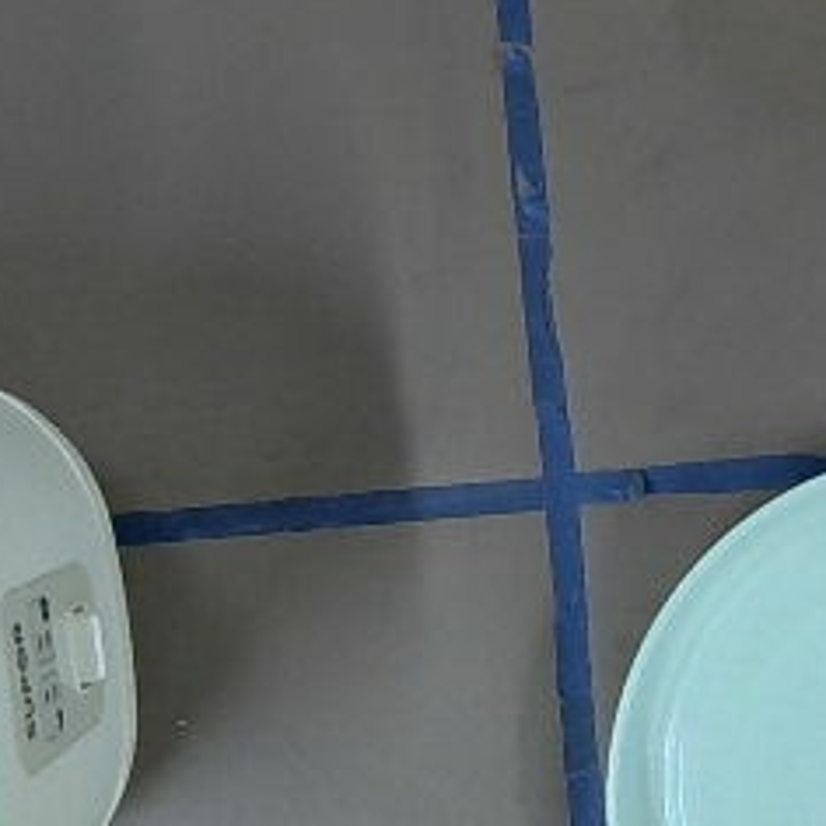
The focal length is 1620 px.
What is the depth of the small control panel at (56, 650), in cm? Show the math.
True span ≈ 4.1 cm
Edge pixels: (46, 574), (69, 741)
Apparent span = √((69 − 46)² + (741 − 574)²) = 169 px
Depth = focal length × true span ÷ apparent span = 1620 × 4.1 ÷ 169 = 39.3 cm
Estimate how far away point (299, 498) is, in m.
0.49
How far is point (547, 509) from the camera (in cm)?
48.6
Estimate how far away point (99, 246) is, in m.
0.49
